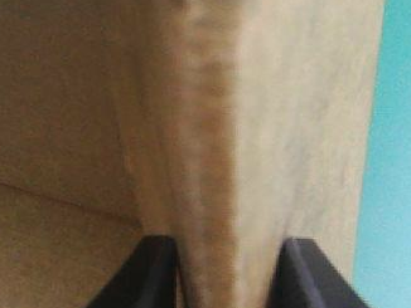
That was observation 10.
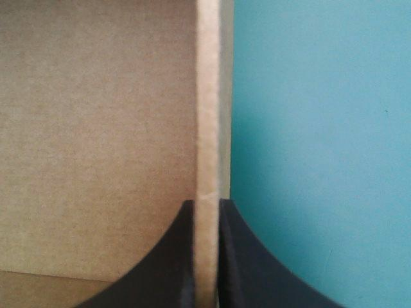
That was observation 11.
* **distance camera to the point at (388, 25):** 11.5 in.
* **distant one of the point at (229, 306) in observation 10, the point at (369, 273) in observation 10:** The point at (369, 273) in observation 10.
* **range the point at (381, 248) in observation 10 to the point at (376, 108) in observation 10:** 2.8 in.
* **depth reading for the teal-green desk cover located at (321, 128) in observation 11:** 11.1 in.
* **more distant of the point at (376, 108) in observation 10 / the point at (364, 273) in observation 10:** The point at (376, 108) in observation 10.
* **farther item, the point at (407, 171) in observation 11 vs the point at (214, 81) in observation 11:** The point at (407, 171) in observation 11.
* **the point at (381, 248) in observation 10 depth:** 9.4 in.
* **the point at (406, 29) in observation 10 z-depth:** 12.2 in.
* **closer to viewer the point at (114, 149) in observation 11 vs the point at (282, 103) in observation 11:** The point at (114, 149) in observation 11.
